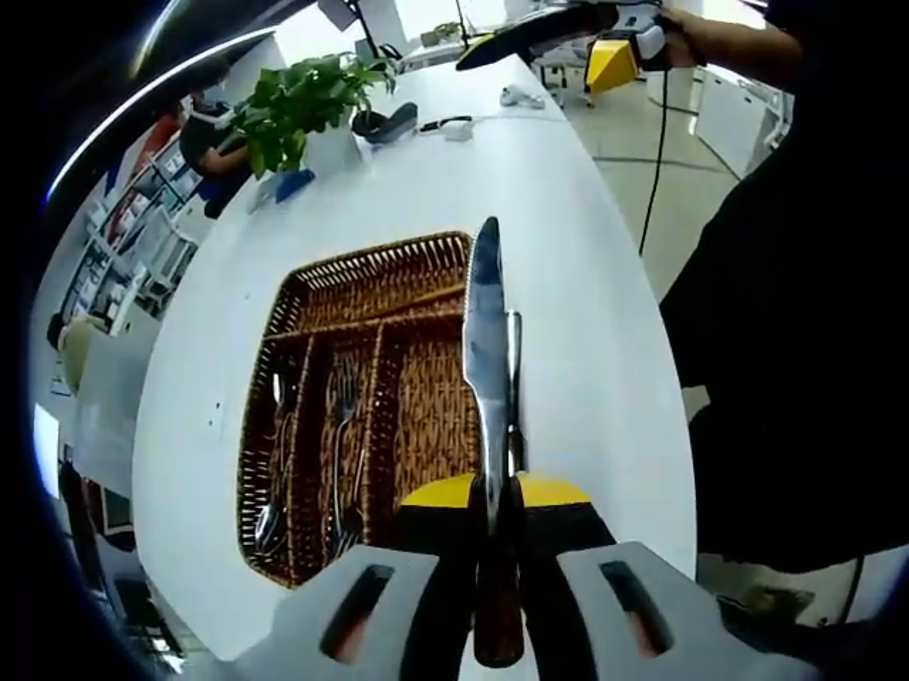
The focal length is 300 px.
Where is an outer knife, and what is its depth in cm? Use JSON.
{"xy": [485, 339], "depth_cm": 13.4}
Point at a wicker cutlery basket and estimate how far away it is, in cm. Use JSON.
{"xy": [377, 311], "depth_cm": 31.7}
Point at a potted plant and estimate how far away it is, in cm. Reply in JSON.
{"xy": [294, 124], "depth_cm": 36.9}
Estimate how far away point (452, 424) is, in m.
0.25
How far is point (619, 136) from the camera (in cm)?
164.2
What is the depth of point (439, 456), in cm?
24.1
